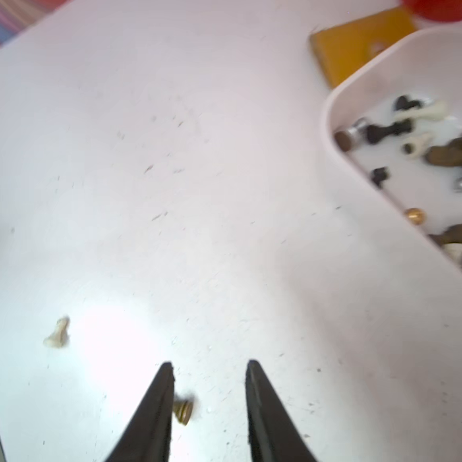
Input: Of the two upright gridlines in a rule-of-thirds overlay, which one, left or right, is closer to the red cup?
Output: right
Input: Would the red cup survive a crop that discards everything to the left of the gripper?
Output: yes
